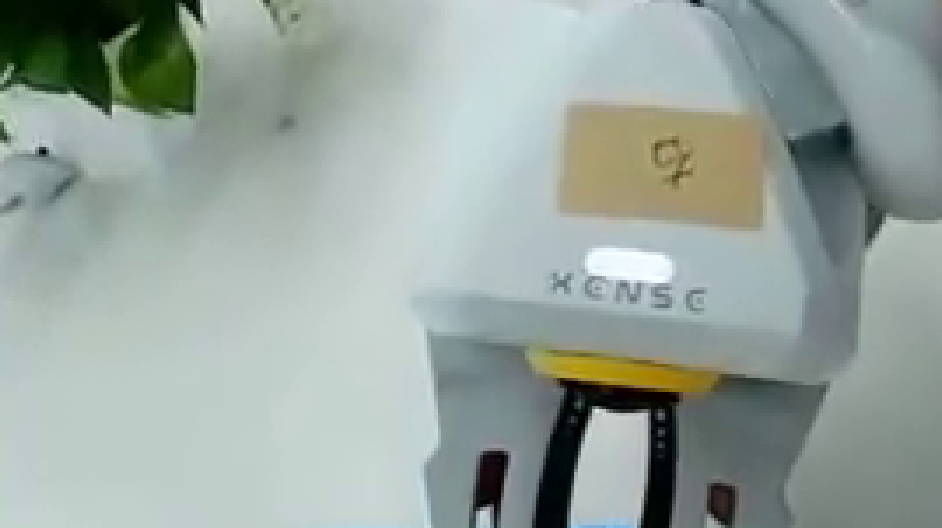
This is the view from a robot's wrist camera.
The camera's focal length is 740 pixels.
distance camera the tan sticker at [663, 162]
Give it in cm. Close to 8.8 centimeters.
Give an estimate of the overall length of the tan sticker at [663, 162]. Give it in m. Roughly 0.025 meters.
